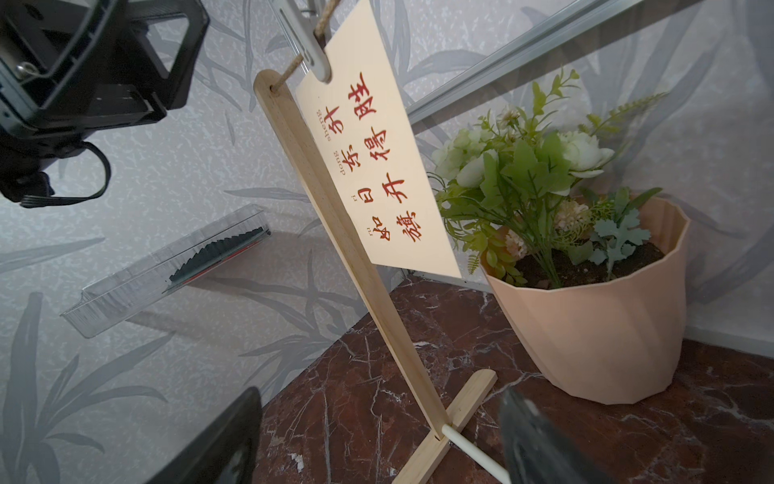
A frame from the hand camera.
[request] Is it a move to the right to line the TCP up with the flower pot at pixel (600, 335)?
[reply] yes
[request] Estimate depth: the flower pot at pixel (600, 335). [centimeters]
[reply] 26.9 centimetres
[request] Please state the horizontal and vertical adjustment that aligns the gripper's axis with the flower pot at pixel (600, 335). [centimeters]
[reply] right by 21.9 centimetres / down by 10.8 centimetres
